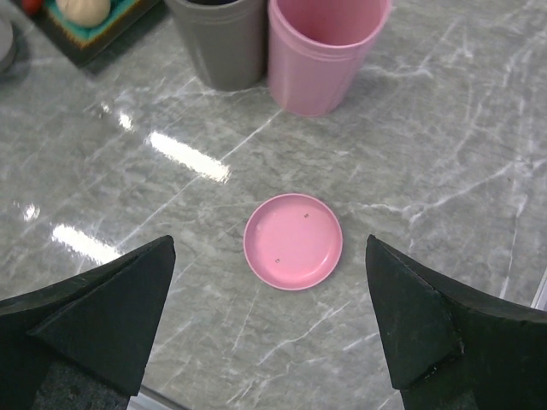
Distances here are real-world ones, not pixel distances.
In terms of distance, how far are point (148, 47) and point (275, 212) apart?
270 mm

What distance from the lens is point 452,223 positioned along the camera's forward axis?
42.5 cm

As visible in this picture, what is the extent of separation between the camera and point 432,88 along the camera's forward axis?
444 millimetres

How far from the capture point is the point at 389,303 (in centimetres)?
11.5

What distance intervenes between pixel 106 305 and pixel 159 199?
33.3cm

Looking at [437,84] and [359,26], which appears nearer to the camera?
[359,26]

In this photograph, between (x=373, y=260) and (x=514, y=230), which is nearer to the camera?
(x=373, y=260)

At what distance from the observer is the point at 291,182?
1.379ft

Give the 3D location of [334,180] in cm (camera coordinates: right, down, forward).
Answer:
(6.9, -2.8, 42.3)

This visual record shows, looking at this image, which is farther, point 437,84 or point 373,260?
point 437,84

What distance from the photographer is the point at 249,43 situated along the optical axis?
0.340 meters

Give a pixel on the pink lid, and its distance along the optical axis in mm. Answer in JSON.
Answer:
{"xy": [293, 255], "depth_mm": 403}

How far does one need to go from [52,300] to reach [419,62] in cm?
48.9

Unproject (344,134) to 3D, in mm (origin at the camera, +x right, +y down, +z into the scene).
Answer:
(83, -88, 431)

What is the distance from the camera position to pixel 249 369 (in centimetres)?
39.3

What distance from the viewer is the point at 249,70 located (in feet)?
1.289

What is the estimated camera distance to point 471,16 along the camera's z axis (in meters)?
0.459

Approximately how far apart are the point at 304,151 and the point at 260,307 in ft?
0.652
